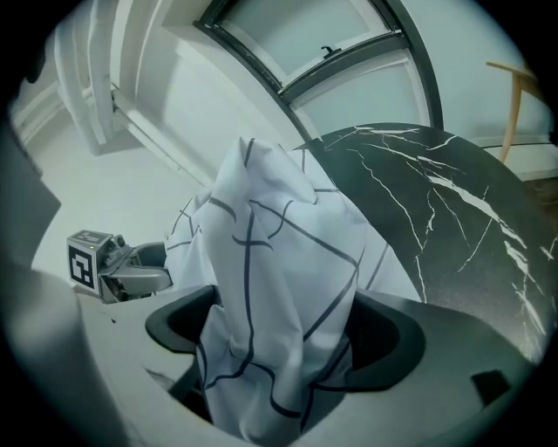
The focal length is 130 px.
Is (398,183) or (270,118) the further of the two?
(270,118)

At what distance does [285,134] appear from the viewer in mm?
712

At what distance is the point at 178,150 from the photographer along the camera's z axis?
76.3cm

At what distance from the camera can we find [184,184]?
1.174 m

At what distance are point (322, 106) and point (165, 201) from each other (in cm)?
153.6

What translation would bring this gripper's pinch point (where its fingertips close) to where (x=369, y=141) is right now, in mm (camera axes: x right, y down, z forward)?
(158, -187, 68)

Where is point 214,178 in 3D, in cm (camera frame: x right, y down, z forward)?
(-53.1, -35.8, 98.9)

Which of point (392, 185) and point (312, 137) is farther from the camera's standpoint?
point (312, 137)

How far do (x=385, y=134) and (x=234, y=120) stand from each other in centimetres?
81.2

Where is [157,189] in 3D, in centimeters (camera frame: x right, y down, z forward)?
(-116.5, -31.8, 98.0)

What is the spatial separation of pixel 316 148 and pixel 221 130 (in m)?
0.771

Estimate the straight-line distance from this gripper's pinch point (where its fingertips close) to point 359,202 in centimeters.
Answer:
12.4

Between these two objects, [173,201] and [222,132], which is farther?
[173,201]

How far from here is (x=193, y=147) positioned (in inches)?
35.08

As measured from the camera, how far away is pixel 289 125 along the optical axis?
2.510 feet

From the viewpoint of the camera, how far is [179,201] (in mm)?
1129

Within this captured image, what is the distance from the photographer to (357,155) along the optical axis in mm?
175

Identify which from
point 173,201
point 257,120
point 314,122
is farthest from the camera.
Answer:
point 173,201

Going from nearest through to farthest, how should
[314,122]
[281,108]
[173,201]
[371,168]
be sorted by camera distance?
1. [371,168]
2. [281,108]
3. [314,122]
4. [173,201]

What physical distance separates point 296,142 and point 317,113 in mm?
279

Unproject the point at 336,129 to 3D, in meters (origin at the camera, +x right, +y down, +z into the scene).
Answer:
(0.421, -0.670, 0.795)

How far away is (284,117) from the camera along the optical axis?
736 mm

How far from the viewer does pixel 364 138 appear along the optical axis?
0.189 metres

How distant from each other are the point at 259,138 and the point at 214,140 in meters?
0.362

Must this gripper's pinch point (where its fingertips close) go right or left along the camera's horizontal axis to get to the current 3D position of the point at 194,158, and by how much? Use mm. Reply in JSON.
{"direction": "left", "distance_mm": 685}

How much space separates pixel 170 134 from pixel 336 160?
130.8 centimetres
